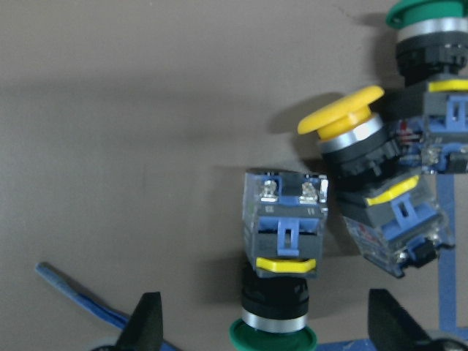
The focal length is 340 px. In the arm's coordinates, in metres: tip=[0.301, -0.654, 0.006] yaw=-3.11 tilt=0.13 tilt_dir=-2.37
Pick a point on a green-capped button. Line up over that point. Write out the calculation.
Green-capped button: at (408, 12)
Spot straight below the gripper: (262, 298)
Offset right in the picture ≈ 0.065 m
Offset up in the picture ≈ 0.128 m
Picture right, in the arm's axes = (cos(yaw), sin(yaw)) = (cos(-3.11), sin(-3.11)) = (-1.000, -0.032)
Picture up, in the arm's axes = (-sin(yaw), cos(yaw)) = (0.032, -1.000)
Move = offset right × picture right + offset up × picture up = 0.065 × (-1.000, -0.032) + 0.128 × (0.032, -1.000) = (-0.061, -0.130) m
Goal = tip + move = (0.301, -0.654) + (-0.061, -0.130) = (0.240, -0.784) m
Length of the move = √((-0.061)² + (-0.130)²) = 0.144 m
Lined up before moving (within 0.02 m)? 0.144 ≥ 0.02, so no
